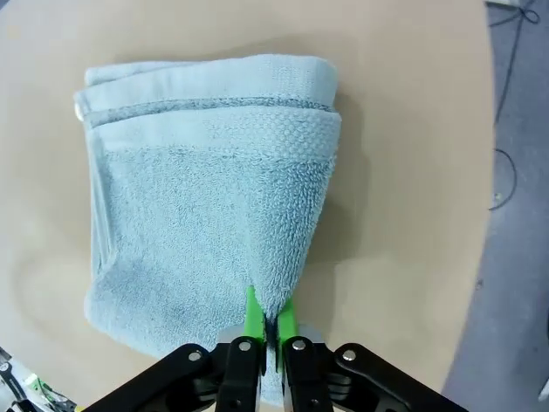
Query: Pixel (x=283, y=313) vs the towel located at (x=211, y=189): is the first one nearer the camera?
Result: yes
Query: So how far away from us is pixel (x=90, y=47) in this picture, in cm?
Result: about 18.7 cm
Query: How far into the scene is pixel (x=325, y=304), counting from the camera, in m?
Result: about 0.184 m
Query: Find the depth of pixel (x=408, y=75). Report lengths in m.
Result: about 0.136 m
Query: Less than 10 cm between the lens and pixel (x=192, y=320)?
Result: no
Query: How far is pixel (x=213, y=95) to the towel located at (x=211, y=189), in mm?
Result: about 49 mm
